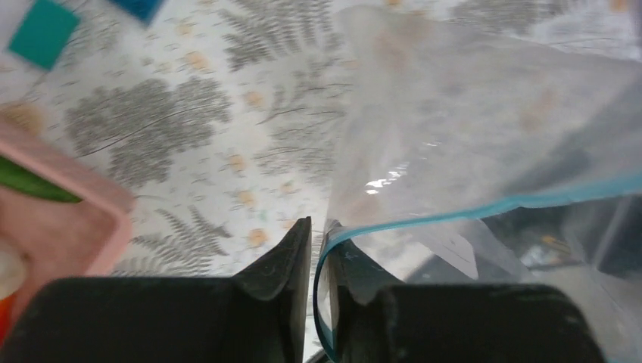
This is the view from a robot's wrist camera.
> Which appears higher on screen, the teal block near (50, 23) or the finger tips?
the teal block near (50, 23)
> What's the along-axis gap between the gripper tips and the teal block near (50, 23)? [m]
0.163
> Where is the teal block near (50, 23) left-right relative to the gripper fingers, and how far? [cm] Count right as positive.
-19.9
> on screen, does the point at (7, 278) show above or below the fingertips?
below
